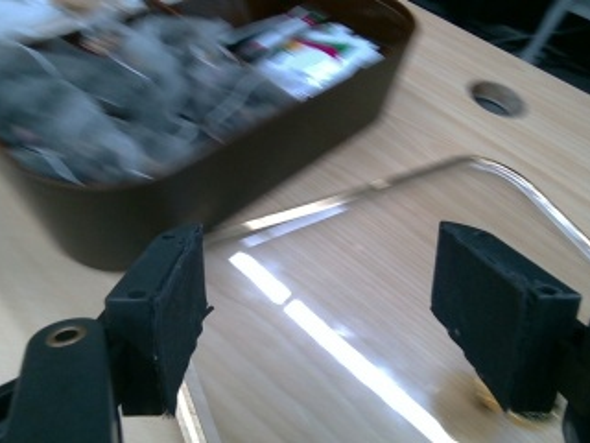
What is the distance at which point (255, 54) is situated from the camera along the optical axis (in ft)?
0.786

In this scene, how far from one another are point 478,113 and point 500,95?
0.047 metres

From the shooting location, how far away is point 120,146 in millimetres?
166

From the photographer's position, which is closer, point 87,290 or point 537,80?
point 87,290

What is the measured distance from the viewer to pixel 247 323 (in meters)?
0.187

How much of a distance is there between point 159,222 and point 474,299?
12.9 cm

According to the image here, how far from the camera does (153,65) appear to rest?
0.200 metres

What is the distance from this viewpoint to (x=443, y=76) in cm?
35.0

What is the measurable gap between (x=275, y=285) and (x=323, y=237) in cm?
4.1

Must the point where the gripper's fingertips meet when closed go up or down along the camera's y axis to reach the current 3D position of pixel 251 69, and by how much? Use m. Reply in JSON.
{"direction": "up", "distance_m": 0.089}

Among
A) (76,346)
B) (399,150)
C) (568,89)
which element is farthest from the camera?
(568,89)

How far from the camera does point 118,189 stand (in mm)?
144

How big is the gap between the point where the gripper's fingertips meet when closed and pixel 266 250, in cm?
10.2

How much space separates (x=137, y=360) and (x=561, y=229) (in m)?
0.277

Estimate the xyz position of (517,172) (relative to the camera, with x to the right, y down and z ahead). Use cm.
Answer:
(15.7, -3.4, 28.6)

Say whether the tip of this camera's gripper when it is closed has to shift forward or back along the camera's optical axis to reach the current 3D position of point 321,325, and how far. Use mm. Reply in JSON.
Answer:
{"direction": "forward", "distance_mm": 80}

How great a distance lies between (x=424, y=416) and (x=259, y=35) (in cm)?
22.8

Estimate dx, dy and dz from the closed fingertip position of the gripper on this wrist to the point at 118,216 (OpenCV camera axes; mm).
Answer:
(-75, -10, 43)

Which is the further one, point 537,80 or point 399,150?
point 537,80

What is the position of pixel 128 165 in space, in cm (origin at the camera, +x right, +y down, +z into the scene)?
(-6.8, -2.3, 16.2)

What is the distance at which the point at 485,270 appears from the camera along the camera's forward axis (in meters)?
0.080

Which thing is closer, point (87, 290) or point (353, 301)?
point (87, 290)

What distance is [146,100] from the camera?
0.188 m

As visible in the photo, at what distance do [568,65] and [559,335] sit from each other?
2.152m

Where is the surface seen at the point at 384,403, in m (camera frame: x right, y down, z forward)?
(0.039, 0.080, 0.176)

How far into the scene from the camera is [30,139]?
16.8 centimetres

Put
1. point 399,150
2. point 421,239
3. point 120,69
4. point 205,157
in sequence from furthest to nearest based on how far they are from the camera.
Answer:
1. point 399,150
2. point 421,239
3. point 120,69
4. point 205,157
